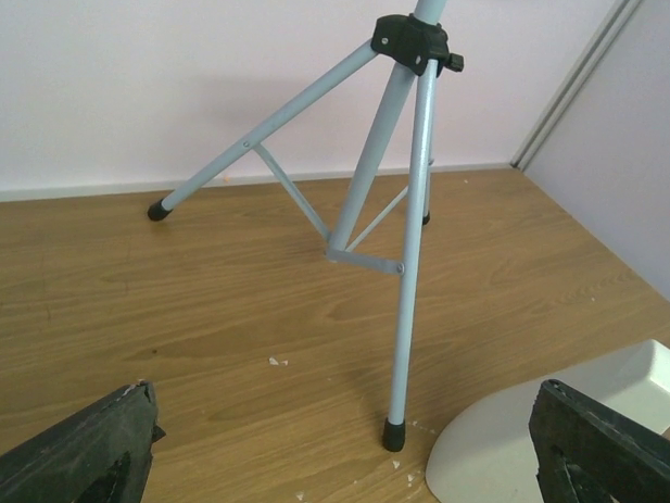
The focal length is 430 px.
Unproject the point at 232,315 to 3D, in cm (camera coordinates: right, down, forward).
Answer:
(-9.9, 6.2, 41.4)

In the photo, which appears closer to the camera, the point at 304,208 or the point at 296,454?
the point at 296,454

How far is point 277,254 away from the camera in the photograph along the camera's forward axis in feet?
1.606

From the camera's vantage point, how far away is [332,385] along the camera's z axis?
0.391 meters

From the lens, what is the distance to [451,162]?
80.0 centimetres

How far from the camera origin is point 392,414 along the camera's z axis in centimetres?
35.0

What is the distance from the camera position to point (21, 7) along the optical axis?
358 millimetres

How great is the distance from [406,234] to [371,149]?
9.3 centimetres

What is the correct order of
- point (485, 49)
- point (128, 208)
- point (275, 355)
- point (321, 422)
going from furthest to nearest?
point (485, 49) > point (128, 208) > point (275, 355) > point (321, 422)

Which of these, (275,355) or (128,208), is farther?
(128,208)

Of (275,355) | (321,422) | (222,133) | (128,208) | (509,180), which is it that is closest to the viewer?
(321,422)

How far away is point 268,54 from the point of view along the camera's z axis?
48.8 cm

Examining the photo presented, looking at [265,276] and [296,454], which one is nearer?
[296,454]

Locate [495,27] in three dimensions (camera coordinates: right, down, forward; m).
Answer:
(0.233, -0.325, 0.616)

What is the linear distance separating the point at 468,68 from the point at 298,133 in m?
0.287

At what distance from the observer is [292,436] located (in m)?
0.347

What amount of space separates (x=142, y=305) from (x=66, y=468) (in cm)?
35.3

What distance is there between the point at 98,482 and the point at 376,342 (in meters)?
0.373

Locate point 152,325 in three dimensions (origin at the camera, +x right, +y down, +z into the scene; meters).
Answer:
(-0.164, 0.066, 0.381)

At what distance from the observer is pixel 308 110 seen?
56.7cm

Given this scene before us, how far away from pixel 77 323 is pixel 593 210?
0.836 meters

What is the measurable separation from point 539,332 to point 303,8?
0.472 m

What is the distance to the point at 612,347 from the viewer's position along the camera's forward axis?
54.5cm
